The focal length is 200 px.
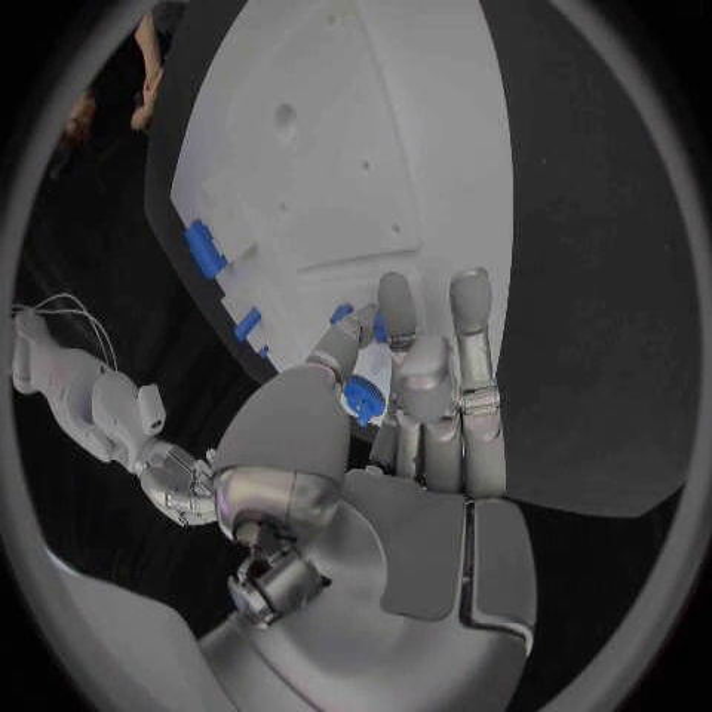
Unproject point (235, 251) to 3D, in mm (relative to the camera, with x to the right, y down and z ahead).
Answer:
(-128, -87, 174)

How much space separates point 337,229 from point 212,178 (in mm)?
147

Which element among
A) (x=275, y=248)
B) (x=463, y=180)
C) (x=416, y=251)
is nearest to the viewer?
(x=463, y=180)

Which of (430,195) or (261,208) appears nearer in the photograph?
(430,195)

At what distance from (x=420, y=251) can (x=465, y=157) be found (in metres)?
0.05

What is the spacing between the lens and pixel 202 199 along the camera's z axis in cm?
15.7

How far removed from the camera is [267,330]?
0.890 feet

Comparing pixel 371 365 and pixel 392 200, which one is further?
pixel 371 365

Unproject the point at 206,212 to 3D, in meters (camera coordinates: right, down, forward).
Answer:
(-0.171, -0.130, 0.165)

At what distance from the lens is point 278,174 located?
108 millimetres

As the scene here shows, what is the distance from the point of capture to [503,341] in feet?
0.41

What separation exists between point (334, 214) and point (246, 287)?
7.13 inches

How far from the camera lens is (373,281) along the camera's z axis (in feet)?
0.45

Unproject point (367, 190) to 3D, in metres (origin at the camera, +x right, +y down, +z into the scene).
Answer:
(0.004, -0.071, 0.094)

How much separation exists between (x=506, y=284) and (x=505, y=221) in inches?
1.20

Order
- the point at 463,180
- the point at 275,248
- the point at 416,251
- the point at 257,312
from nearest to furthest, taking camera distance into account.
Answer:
1. the point at 463,180
2. the point at 416,251
3. the point at 275,248
4. the point at 257,312

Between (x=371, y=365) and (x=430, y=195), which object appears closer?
(x=430, y=195)

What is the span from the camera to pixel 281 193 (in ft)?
0.39

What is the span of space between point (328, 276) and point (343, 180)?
68mm

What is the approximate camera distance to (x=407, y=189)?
85mm

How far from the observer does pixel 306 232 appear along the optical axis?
13.1 centimetres

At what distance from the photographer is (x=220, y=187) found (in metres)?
0.14
